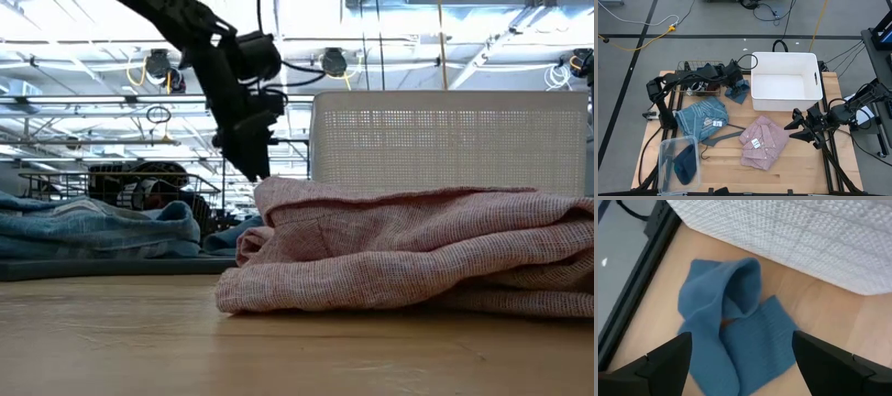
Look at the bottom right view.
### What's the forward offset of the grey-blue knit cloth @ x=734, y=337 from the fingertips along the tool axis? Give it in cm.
9.4 cm

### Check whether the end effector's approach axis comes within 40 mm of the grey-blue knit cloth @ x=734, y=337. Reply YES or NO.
NO

